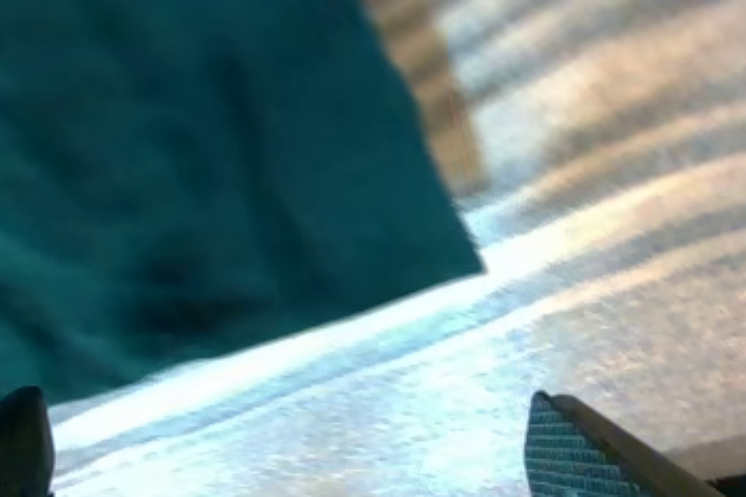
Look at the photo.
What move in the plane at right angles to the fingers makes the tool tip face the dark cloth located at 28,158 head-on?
Left: 4.2 centimeters, up: 2.9 centimeters.
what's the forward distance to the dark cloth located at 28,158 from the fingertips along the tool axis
Approximately 2.4 centimeters.
